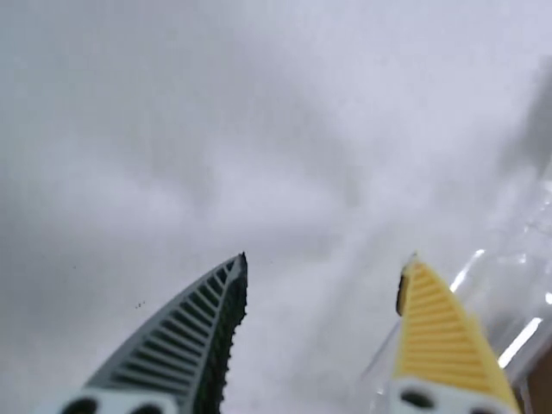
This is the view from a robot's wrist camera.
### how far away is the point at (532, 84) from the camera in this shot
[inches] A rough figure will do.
The point at (532, 84) sits about 5 inches away.

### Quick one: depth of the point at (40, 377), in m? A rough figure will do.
Its depth is about 0.16 meters.

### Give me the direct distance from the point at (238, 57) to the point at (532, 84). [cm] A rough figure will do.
I get 10 centimeters.

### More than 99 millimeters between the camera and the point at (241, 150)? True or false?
true

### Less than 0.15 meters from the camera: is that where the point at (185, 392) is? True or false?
true

